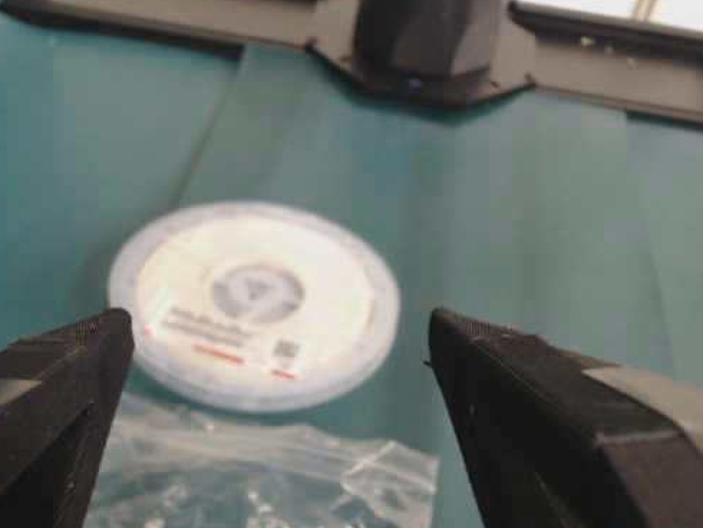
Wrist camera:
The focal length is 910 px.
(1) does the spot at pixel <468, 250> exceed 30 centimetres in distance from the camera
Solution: yep
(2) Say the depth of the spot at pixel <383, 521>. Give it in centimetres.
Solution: The spot at pixel <383, 521> sits about 44.2 centimetres away.
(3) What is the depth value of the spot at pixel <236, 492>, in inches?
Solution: About 17.3 inches from the camera.
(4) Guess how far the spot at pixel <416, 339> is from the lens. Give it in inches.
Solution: It's 21.2 inches away.
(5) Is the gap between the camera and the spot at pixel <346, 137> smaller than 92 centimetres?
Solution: yep
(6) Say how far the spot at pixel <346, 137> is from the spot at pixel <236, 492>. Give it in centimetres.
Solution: 32.4 centimetres or so.
